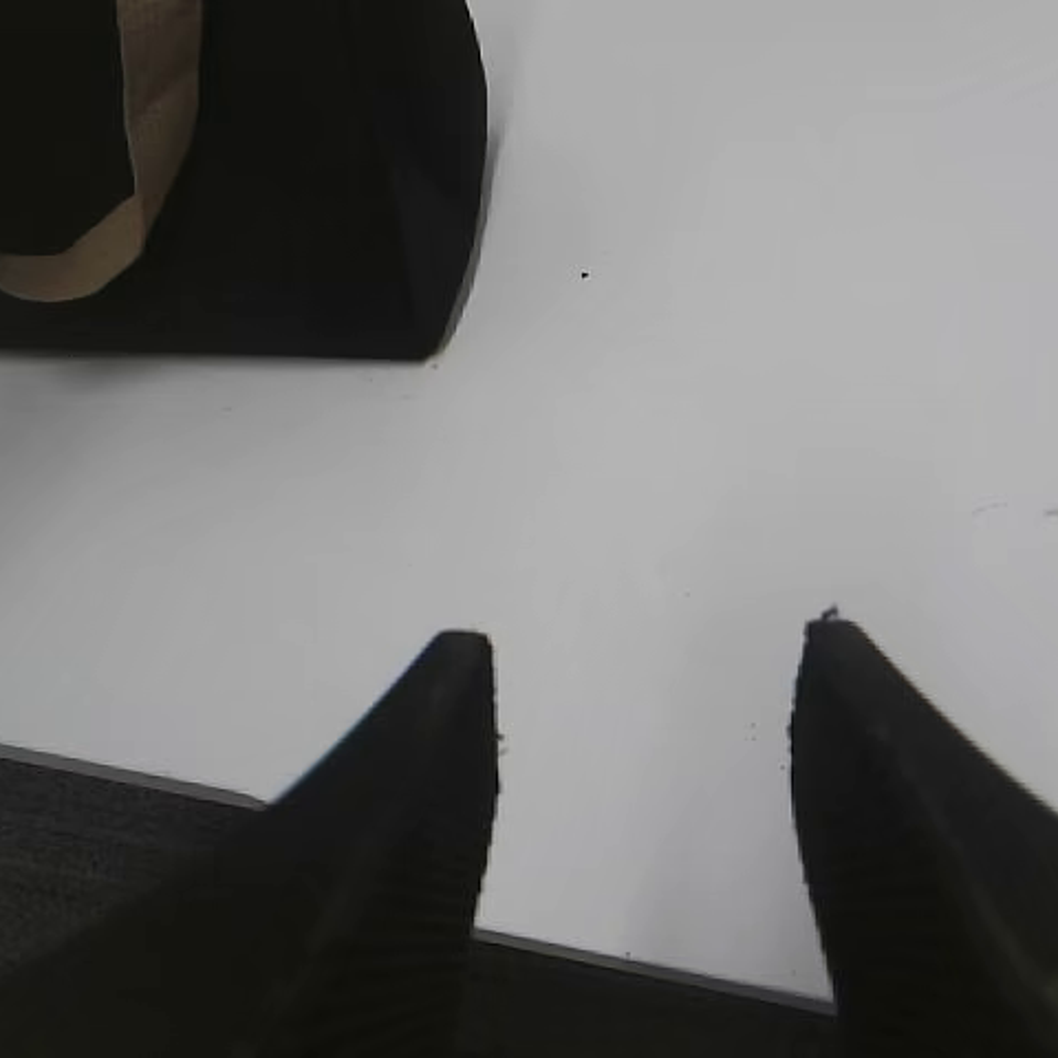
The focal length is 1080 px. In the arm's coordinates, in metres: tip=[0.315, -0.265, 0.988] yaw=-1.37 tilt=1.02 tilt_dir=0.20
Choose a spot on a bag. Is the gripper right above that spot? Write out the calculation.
Bag: pixel (98, 111)
Spot straight below the gripper: (639, 1028)
Gap right in the image ≈ -0.182 m
Gap up in the image ≈ 0.272 m
Image right, in the arm's axes = (cos(yaw), sin(yaw)) = (cos(-1.37), sin(-1.37)) = (0.199, -0.980)
Image up, in the arm's axes = (-sin(yaw), cos(yaw)) = (0.980, 0.199)
Move = gap right * image right + gap up * image up = -0.182 * (0.199, -0.980) + 0.272 * (0.980, 0.199) = (0.230, 0.232) m
Target = tip + move = (0.315, -0.265) + (0.230, 0.232) = (0.545, -0.033) m
Distance to move = sqrt(0.230^2 + 0.232^2) = 0.327 m
Lined up (within 0.02 m)? 0.327 >= 0.02, so no
